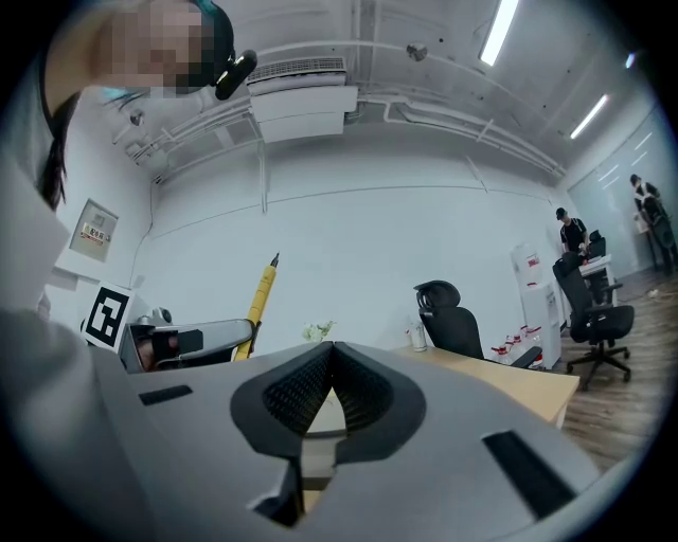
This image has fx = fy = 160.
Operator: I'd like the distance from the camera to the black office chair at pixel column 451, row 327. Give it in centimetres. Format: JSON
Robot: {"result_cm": 65.4}
